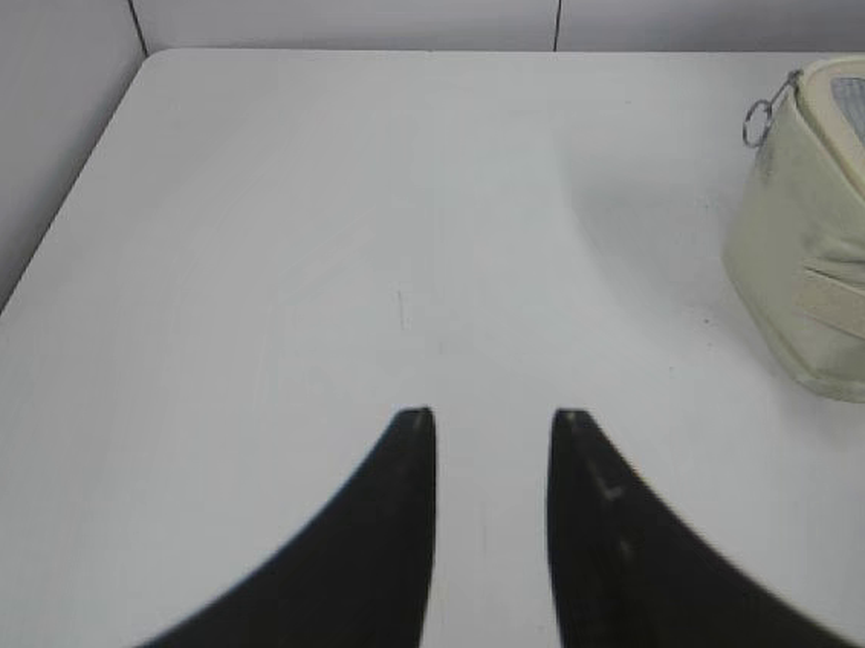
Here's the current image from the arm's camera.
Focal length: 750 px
<question>With 11 cm more along my pointing direction, would I still be short of the bag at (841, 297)?</question>
<answer>Yes</answer>
<question>left/right distance from the fingertips to the bag
Give it in centimeters.</question>
<answer>Right by 18.4 cm</answer>
